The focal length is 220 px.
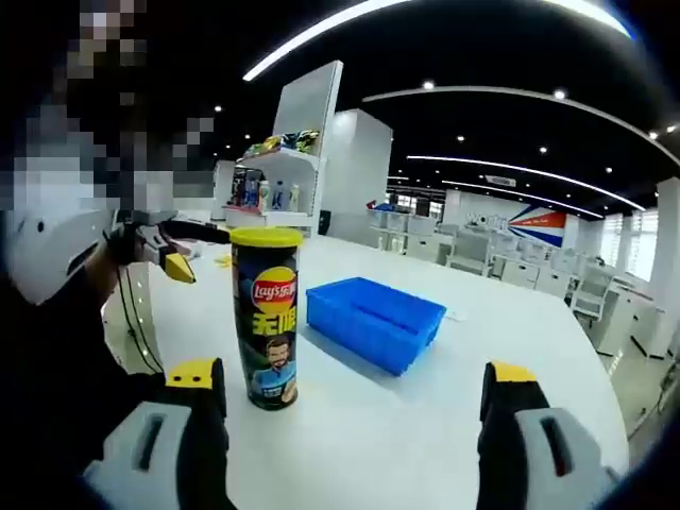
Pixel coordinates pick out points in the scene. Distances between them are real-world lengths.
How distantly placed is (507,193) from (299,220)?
623.8 cm

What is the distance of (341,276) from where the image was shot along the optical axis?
2.506 ft

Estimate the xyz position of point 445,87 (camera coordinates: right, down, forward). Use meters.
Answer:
(1.213, -2.158, 2.081)

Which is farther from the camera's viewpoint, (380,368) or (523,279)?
(523,279)

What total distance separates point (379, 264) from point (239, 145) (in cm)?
526.7

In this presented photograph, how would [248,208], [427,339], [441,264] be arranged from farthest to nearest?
[441,264] > [248,208] > [427,339]

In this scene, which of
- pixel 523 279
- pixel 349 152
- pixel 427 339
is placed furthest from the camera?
pixel 349 152

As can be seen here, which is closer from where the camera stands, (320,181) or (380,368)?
(380,368)

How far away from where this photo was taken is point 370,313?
0.51 m

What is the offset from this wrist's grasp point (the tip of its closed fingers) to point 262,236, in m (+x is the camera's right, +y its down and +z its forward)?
(-0.082, -0.071, 0.043)

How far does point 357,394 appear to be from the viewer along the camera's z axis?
0.27 meters

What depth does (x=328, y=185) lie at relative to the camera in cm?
303.9

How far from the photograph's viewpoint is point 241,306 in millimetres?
176

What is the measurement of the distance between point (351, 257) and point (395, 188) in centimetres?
491.6

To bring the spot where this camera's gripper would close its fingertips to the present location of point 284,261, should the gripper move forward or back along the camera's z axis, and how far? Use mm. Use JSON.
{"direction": "forward", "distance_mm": 52}

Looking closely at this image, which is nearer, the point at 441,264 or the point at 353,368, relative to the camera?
the point at 353,368

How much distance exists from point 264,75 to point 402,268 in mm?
3280

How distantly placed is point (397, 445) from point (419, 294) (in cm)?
52.0

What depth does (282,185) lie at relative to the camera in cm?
150.0

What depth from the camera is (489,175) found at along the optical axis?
5007 mm

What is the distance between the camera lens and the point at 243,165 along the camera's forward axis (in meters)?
1.51

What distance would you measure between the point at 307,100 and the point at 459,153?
4.47 metres

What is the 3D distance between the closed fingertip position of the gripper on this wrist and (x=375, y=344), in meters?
0.22

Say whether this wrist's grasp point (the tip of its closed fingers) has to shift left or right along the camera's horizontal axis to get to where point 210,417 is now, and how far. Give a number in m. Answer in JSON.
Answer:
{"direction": "left", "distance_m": 0.062}

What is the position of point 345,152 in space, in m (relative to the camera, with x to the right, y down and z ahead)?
(-0.072, -1.444, 2.896)

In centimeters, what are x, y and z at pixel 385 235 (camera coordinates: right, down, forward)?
(46.9, -28.3, 305.2)

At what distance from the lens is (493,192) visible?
5.22m
